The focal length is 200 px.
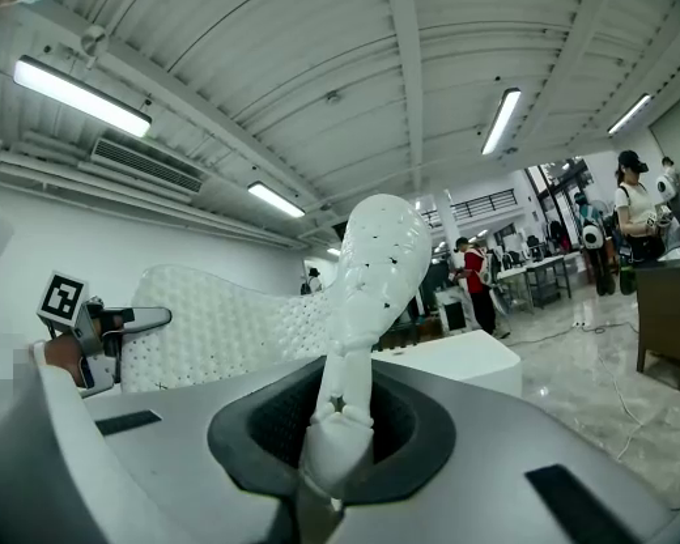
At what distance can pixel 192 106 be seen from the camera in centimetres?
98.3

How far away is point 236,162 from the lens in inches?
76.58

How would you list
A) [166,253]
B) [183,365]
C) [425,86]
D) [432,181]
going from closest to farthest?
[183,365] < [425,86] < [166,253] < [432,181]

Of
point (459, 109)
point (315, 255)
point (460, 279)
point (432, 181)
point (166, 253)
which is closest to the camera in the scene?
point (459, 109)

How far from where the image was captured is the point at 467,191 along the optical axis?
5200 millimetres

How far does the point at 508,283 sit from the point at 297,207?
368.8cm

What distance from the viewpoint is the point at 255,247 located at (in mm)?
3725

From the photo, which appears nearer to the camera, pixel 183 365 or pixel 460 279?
pixel 183 365

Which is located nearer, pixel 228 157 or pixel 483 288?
pixel 228 157

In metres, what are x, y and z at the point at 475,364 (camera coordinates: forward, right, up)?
(0.942, 0.759, -0.533)

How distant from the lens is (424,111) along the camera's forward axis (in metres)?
1.709

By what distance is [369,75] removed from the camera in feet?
4.033

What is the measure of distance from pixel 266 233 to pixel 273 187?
98.1 cm

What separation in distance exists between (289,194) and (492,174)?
3.732m

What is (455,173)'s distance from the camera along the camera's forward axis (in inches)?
123.74

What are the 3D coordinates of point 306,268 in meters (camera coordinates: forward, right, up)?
(5.091, -0.865, 0.080)

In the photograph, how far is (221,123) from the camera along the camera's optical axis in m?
1.265

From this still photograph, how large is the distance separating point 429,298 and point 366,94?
10.551 feet

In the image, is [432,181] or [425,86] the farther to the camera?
[432,181]

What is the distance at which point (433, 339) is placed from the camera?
312.2 centimetres

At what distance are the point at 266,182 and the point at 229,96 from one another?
134.7 cm

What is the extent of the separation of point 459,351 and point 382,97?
2.291 metres

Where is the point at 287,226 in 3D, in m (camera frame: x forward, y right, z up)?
(4.190, -1.165, 0.981)
